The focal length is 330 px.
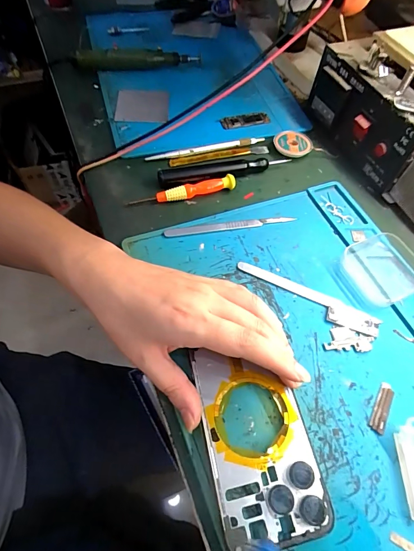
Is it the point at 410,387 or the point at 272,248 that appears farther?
the point at 272,248

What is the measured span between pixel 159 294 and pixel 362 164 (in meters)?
0.285

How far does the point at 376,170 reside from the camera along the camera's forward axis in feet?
1.162

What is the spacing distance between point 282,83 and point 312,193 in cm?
22.1

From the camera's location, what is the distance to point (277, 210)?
0.348 m

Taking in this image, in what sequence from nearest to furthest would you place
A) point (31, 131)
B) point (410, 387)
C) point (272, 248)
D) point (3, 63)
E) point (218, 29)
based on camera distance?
1. point (410, 387)
2. point (272, 248)
3. point (218, 29)
4. point (3, 63)
5. point (31, 131)

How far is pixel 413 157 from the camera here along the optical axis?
1.039 ft

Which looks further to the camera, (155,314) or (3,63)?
(3,63)

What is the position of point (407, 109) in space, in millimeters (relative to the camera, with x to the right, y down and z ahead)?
(184, -152, 305)

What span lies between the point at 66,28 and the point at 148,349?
22.23 inches

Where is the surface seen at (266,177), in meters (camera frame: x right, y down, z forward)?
(0.067, -0.111, 0.376)

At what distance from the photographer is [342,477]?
227 mm

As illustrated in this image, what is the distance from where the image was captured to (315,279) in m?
0.305

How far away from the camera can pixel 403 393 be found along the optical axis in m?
0.257

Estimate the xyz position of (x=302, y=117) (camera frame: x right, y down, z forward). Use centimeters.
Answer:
(12.8, -21.2, 44.7)

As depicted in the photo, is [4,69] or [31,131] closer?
[4,69]

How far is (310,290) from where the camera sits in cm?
29.9

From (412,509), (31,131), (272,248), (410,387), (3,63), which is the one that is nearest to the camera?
(412,509)

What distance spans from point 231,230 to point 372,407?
7.61 inches

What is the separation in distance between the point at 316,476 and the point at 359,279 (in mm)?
171

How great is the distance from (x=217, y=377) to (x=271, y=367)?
4.9 cm

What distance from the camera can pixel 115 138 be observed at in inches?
15.98

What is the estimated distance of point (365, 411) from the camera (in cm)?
25.0
